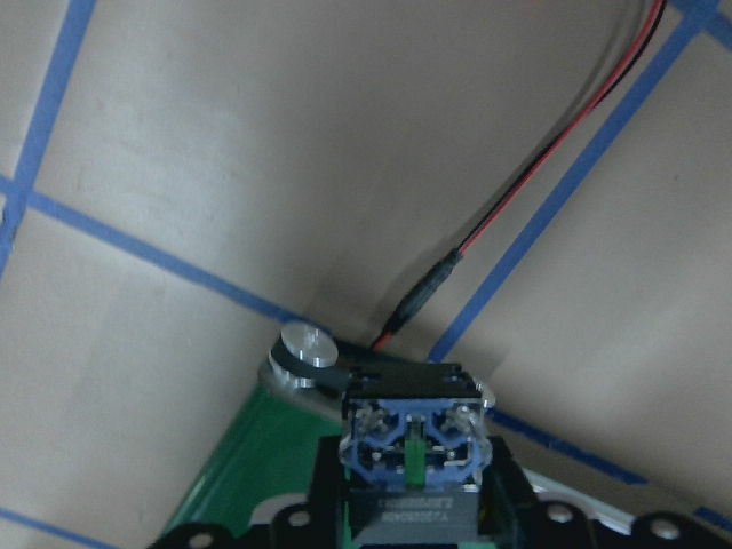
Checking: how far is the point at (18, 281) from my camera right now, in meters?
About 0.289 meters.
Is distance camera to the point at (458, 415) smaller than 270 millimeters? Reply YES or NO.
YES.
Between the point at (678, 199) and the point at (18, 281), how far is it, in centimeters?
They're about 35.7 centimeters apart.
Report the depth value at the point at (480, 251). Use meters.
About 0.287 meters from the camera.
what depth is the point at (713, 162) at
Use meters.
Maybe 0.269 meters.
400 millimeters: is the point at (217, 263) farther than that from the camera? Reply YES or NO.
NO.
